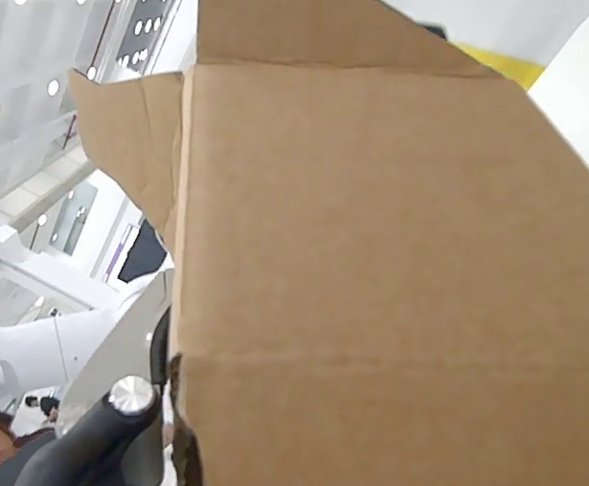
1. Give me the range from the camera to the carton @ <428, 356>. In metres, please. No need to be exact.
0.06 m.
2. how far away is pixel <208, 344> from the camera in this shot
In metres, please. No need to be exact.
0.05 m.
3. camera to pixel <575, 111> distance pls
In metres, please. No need to be exact.
0.49 m.
4. How far is pixel <585, 107> from where the picture was taken? In metres, please. No need to be exact.
0.48 m.
5. How do pixel <520, 50> and pixel <22, 111> compare, which is closer to the camera?
Pixel <520, 50>.
6. What's the distance to pixel <168, 25> from the camera position? In metres, please. No need to be exact.
6.30 m.
7. How far away from the viewer does pixel <83, 32> sit? In metres, please. No need to be exact.
6.27 m.
